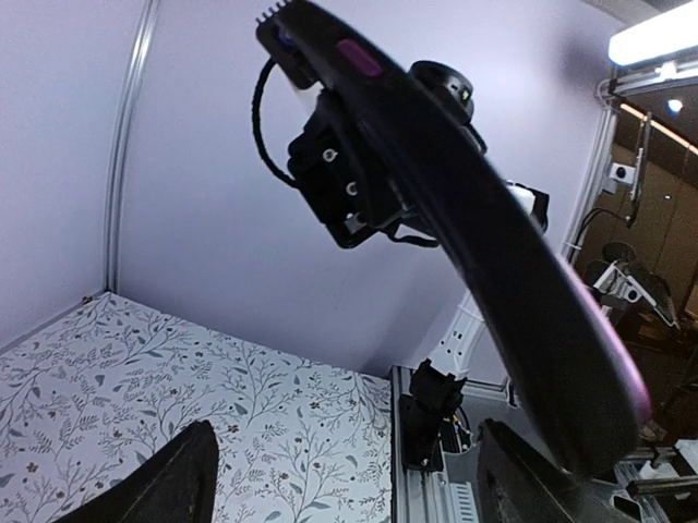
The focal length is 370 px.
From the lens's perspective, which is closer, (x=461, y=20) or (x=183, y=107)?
(x=461, y=20)

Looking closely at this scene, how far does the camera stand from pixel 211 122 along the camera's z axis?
71.2cm

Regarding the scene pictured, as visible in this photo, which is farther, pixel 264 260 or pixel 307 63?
pixel 264 260

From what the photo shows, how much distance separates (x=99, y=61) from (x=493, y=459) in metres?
0.86

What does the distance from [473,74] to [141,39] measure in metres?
0.73

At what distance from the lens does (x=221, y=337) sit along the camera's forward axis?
76.1cm

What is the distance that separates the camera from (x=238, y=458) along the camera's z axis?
0.47 m

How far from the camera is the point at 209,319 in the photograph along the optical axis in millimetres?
826

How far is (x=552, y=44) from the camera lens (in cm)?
60.2

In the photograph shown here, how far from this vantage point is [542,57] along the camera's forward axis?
2.011ft

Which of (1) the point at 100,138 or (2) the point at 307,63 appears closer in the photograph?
(2) the point at 307,63

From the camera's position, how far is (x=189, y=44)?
670mm

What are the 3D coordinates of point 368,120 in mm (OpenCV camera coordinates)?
(5, -28, 72)

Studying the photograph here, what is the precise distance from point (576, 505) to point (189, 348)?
0.74 m

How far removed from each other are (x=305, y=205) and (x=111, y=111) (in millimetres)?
498

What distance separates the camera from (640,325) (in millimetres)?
3257

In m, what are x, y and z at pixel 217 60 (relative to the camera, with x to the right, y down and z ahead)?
(-0.269, -0.412, 0.676)
